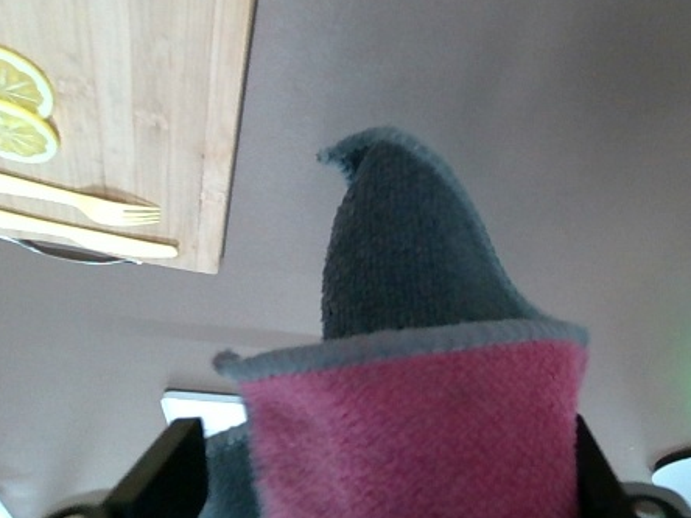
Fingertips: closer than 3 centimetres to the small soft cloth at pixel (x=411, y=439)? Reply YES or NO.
NO
